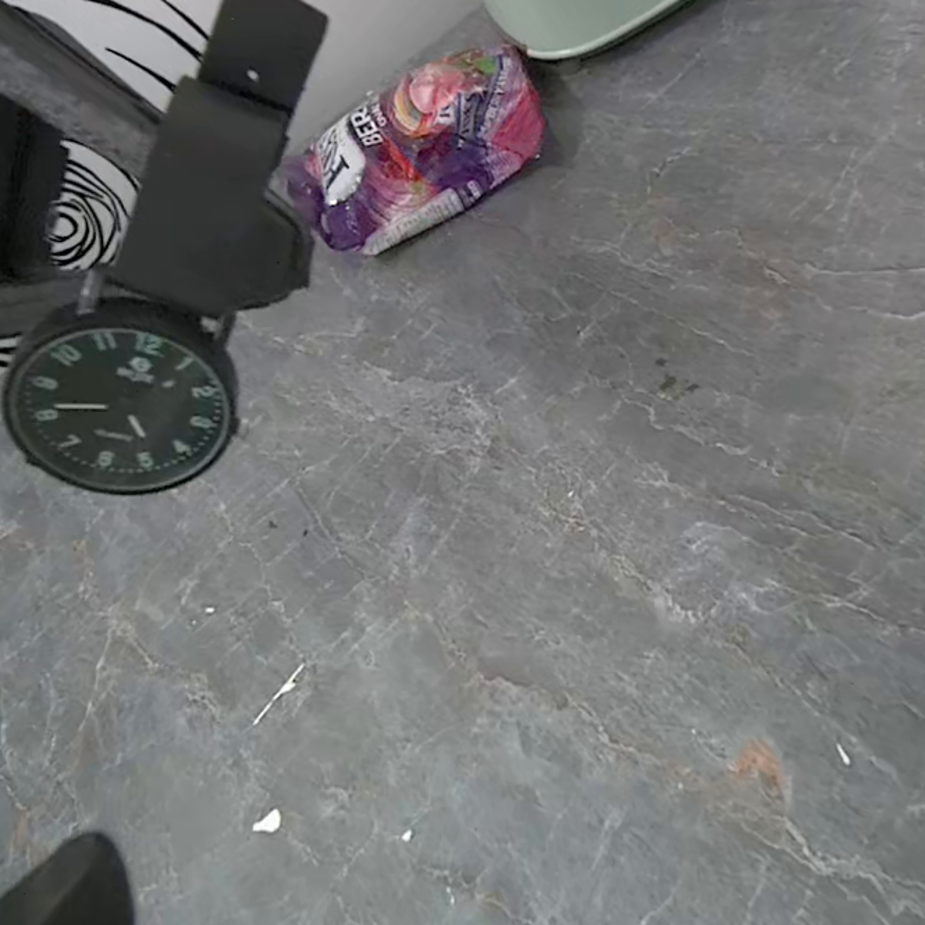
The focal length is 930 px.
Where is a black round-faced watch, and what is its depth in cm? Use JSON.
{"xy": [118, 406], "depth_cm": 17.8}
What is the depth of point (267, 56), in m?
0.191
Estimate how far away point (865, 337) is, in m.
0.372
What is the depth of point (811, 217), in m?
0.421
